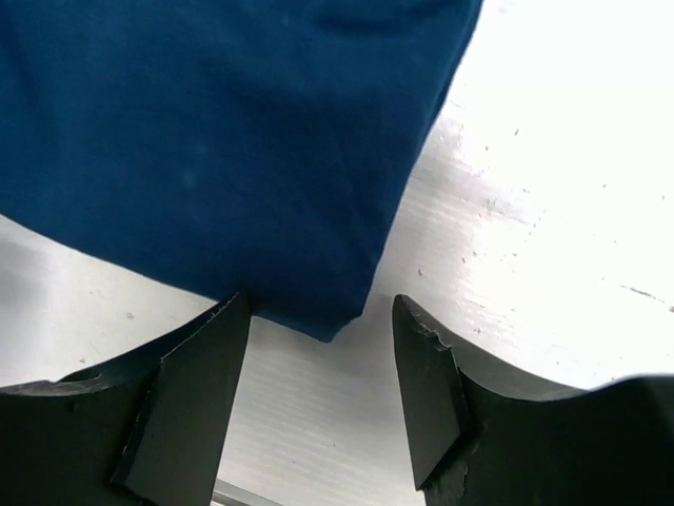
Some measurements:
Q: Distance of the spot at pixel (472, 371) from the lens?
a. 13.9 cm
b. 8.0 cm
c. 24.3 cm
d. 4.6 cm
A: b
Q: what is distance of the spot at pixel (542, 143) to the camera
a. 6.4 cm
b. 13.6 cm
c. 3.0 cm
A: b
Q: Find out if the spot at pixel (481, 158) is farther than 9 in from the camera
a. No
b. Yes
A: a
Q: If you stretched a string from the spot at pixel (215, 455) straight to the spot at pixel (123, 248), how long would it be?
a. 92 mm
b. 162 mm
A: a
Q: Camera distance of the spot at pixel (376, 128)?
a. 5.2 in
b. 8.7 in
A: a
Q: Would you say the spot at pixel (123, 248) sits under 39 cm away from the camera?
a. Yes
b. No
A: a
